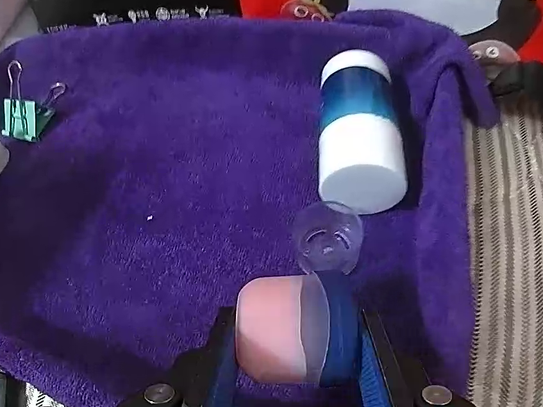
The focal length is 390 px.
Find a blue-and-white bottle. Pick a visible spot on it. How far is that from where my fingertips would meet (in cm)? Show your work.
Where the fingertips would meet: pixel (302, 326), depth ≈ 12.9 cm
Blue-and-white bottle: pixel (361, 130), depth ≈ 15.2 cm
Ahead = object depth - fingertip depth = 15.2 - 12.9 = 2.3 cm
Right of the fingertips ≈ 2.4 cm
Down from the fingertips ≈ -7.1 cm
Straight-line distance = sqrt(ahead^2 + right^2 + down^2) = sqrt(2.3^2 + 2.4^2 + (-7.1)^2) = 7.8 cm
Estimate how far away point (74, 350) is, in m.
0.144
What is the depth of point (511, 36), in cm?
19.2
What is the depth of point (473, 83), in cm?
17.9
